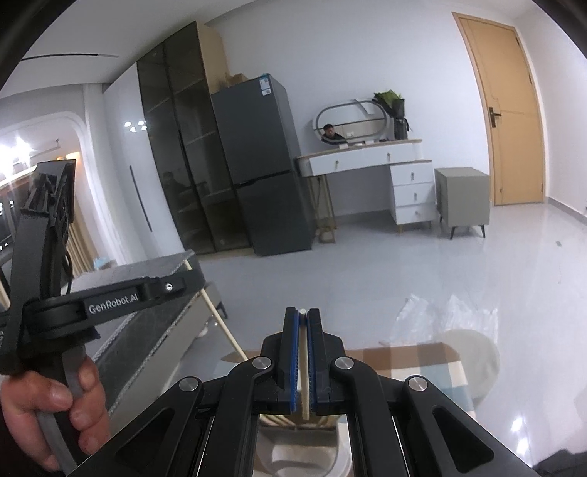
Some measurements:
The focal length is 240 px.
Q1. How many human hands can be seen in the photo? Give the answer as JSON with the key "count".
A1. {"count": 1}

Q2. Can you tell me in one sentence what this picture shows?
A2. A bright room with white walls and a pale floor, seen tilted, with thin sticks in a white container in the foreground, a black device gripped at the left, and furniture along the back.

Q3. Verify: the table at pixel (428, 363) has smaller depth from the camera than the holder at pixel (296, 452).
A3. no

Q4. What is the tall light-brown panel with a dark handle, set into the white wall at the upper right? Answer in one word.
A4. Door

